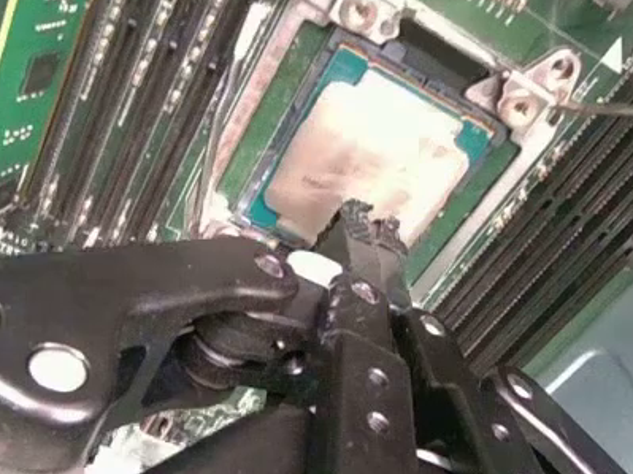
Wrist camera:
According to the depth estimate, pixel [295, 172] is 16.5 cm from the camera.
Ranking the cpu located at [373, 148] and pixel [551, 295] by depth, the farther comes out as pixel [551, 295].
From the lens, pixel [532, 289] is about 19.0 cm away.
